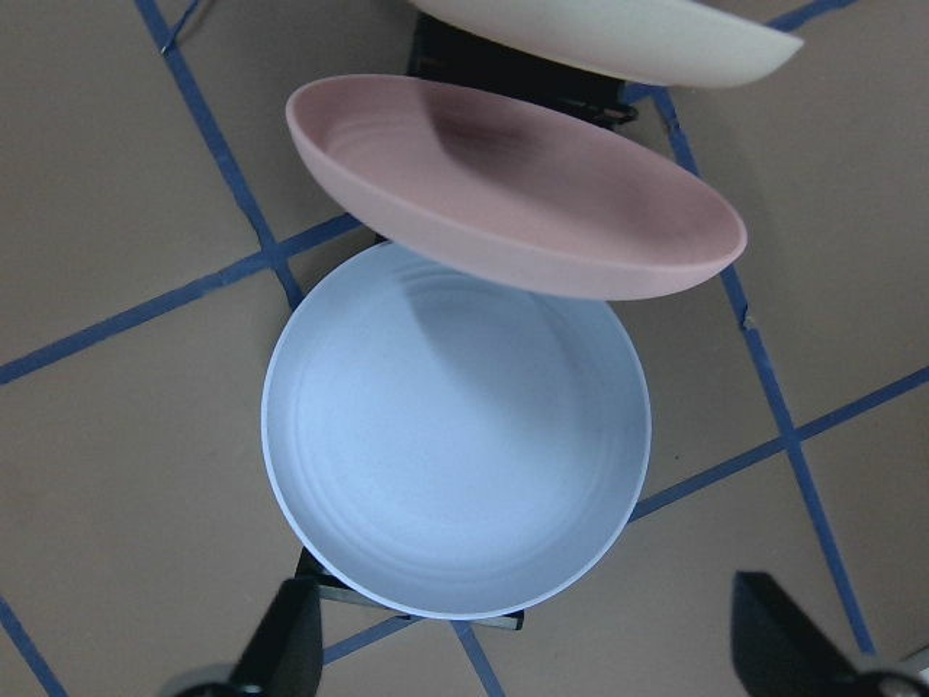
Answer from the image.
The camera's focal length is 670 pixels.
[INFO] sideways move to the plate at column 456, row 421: Left by 20 mm
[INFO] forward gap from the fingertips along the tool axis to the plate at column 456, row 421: 229 mm
